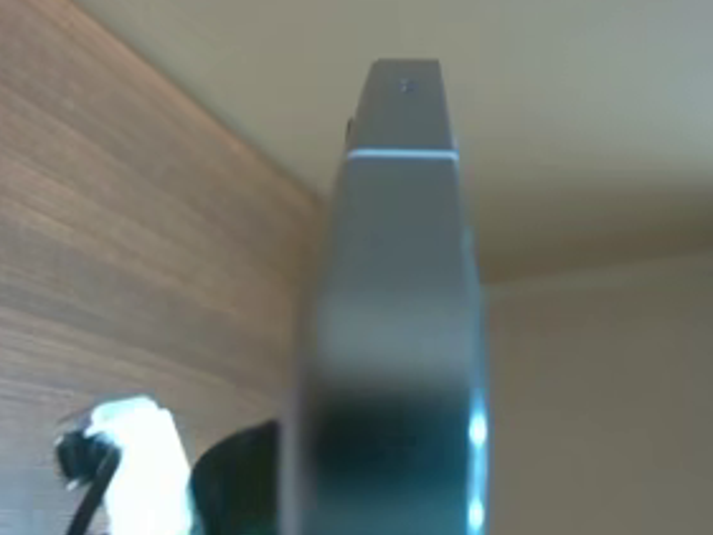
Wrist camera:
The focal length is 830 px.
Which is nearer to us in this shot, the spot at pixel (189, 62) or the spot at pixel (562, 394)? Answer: spot at pixel (189, 62)
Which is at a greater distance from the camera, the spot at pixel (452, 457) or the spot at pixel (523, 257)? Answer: spot at pixel (523, 257)
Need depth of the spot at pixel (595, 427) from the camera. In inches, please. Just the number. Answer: 43.5
